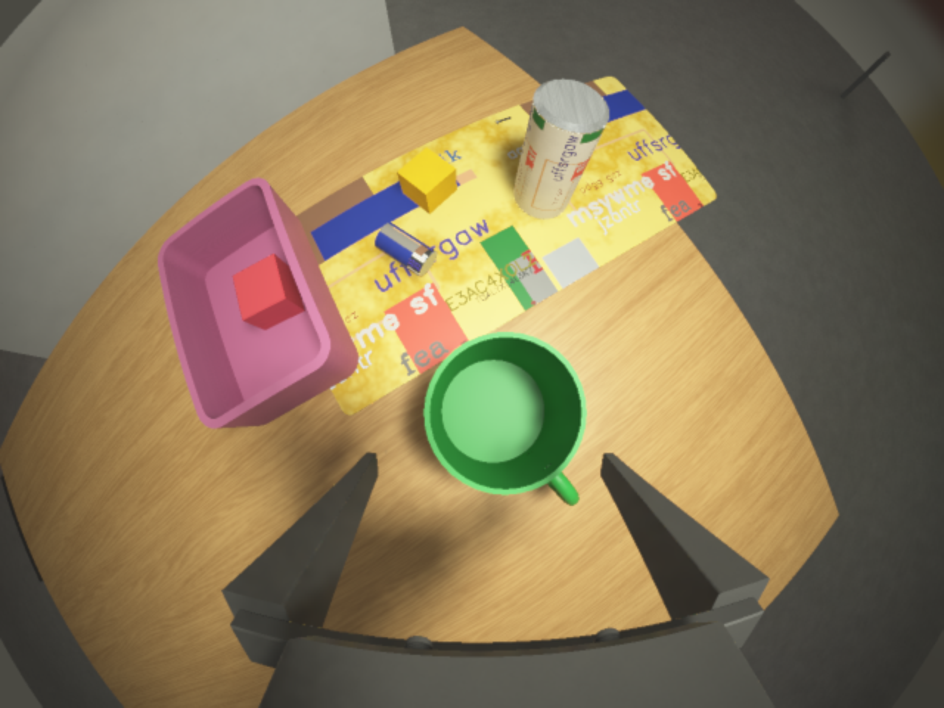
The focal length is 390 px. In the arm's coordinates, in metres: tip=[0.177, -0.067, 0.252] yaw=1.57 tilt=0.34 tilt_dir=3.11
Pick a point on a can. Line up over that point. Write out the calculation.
Can: pixel (558, 145)
Going straight down, the gripper lands at: (478, 436)
Gap right in the image ≈ 0.050 m
Gap up in the image ≈ 0.195 m
Image right, in the arm's axes = (cos(yaw), sin(yaw)) = (cos(1.57), sin(1.57)) = (0.001, 1.000)
Image up, in the arm's axes = (-sin(yaw), cos(yaw)) = (-1.000, 0.001)
Move = gap right * image right + gap up * image up = 0.050 * (0.001, 1.000) + 0.195 * (-1.000, 0.001) = (-0.195, 0.050) m
Goal = tip + move = (0.177, -0.067) + (-0.195, 0.050) = (-0.018, -0.017) m
Distance to move = sqrt((-0.195)^2 + 0.050^2) = 0.201 m
Lined up before moving (within 0.02 m)? 0.201 >= 0.02, so no
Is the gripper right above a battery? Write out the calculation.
Battery: pixel (406, 250)
Going straight down, the gripper lands at: (478, 436)
Gap right in the image ≈ -0.061 m
Gap up in the image ≈ 0.151 m
Image right, in the arm's axes = (cos(yaw), sin(yaw)) = (cos(1.57), sin(1.57)) = (0.001, 1.000)
Image up, in the arm's axes = (-sin(yaw), cos(yaw)) = (-1.000, 0.001)
Move = gap right * image right + gap up * image up = -0.061 * (0.001, 1.000) + 0.151 * (-1.000, 0.001) = (-0.151, -0.061) m
Goal = tip + move = (0.177, -0.067) + (-0.151, -0.061) = (0.026, -0.128) m
Distance to move = sqrt((-0.151)^2 + (-0.061)^2) = 0.163 m
Lined up (within 0.02 m)? 0.163 >= 0.02, so no
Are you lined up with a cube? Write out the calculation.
Cube: pixel (267, 292)
Going straight down, the gripper lands at: (478, 436)
Gap right in the image ≈ -0.172 m
Gap up in the image ≈ 0.111 m
Image right, in the arm's axes = (cos(yaw), sin(yaw)) = (cos(1.57), sin(1.57)) = (0.001, 1.000)
Image up, in the arm's axes = (-sin(yaw), cos(yaw)) = (-1.000, 0.001)
Move = gap right * image right + gap up * image up = -0.172 * (0.001, 1.000) + 0.111 * (-1.000, 0.001) = (-0.111, -0.172) m
Goal = tip + move = (0.177, -0.067) + (-0.111, -0.172) = (0.066, -0.239) m
Distance to move = sqrt((-0.111)^2 + (-0.172)^2) = 0.205 m
Lined up (within 0.02 m)? 0.205 >= 0.02, so no
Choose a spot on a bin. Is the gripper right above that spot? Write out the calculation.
Bin: pixel (217, 329)
Going straight down, the gripper lands at: (478, 436)
Gap right in the image ≈ -0.251 m
Gap up in the image ≈ 0.089 m
Image right, in the arm's axes = (cos(yaw), sin(yaw)) = (cos(1.57), sin(1.57)) = (0.001, 1.000)
Image up, in the arm's axes = (-sin(yaw), cos(yaw)) = (-1.000, 0.001)
Move = gap right * image right + gap up * image up = -0.251 * (0.001, 1.000) + 0.089 * (-1.000, 0.001) = (-0.089, -0.251) m
Goal = tip + move = (0.177, -0.067) + (-0.089, -0.251) = (0.088, -0.318) m
Distance to move = sqrt((-0.089)^2 + (-0.251)^2) = 0.266 m
Lined up (within 0.02 m)? 0.266 >= 0.02, so no
